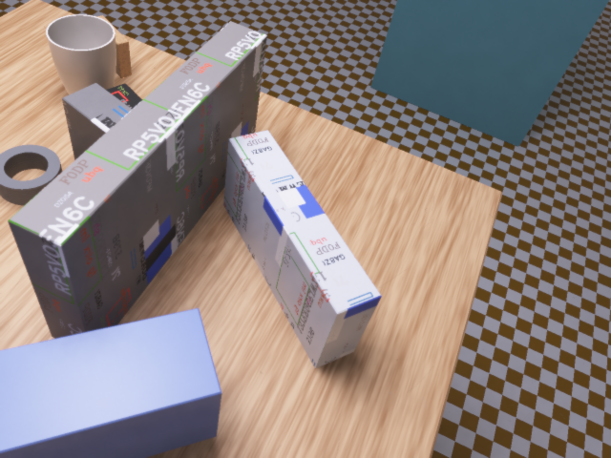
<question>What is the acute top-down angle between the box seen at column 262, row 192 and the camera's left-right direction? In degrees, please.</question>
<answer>62</answer>
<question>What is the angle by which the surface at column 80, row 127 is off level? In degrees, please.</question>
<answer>90</answer>
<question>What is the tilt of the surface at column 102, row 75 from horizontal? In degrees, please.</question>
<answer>83</answer>
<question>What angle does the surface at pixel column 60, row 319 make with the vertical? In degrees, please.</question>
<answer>0</answer>
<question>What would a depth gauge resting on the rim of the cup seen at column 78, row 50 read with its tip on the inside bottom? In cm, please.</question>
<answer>5.9</answer>
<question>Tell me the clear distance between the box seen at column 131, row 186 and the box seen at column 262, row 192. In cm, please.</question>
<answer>0.9</answer>
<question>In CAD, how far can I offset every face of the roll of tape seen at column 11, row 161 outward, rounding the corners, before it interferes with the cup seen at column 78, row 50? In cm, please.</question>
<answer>7.3</answer>
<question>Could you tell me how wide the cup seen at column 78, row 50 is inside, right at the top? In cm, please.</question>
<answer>5.3</answer>
